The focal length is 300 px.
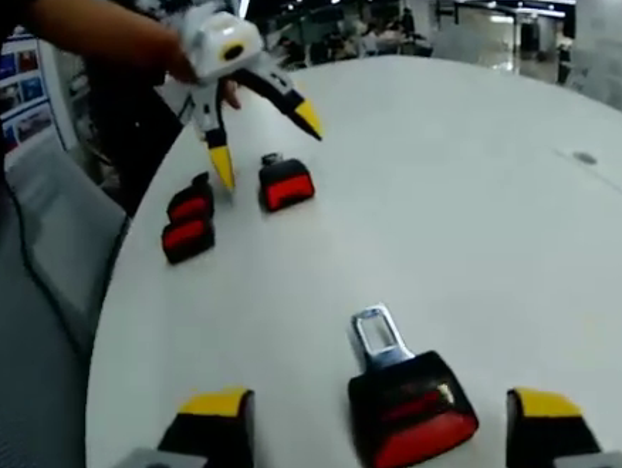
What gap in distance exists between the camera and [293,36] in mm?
4865

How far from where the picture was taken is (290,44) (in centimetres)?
484.3

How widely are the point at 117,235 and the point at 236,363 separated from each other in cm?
31.7

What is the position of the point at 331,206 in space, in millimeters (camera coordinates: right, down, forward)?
(19, -26, 284)

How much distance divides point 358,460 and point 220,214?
0.277 m

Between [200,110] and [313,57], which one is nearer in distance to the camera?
[200,110]

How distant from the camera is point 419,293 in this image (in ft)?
0.592

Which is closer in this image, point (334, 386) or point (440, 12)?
point (334, 386)

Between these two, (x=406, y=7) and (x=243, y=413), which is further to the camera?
(x=406, y=7)

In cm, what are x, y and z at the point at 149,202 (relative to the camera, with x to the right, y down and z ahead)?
(-25.7, -5.3, 42.3)

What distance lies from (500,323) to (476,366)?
0.112 feet

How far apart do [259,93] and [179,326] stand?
261 millimetres

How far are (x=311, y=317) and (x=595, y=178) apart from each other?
1.227ft

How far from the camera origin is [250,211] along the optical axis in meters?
0.312

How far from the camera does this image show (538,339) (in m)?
0.129

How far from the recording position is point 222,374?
0.166 metres

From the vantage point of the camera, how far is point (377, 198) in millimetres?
280

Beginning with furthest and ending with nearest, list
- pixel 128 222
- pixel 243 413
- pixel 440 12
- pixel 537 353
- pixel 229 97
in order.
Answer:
pixel 440 12, pixel 128 222, pixel 229 97, pixel 537 353, pixel 243 413

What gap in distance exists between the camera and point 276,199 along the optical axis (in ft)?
0.933

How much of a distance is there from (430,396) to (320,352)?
7.8cm

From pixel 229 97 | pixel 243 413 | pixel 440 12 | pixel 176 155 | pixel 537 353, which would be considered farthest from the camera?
pixel 440 12

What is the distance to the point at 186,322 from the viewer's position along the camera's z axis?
208mm

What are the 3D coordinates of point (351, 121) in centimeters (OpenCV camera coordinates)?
(6.4, -19.6, 49.3)
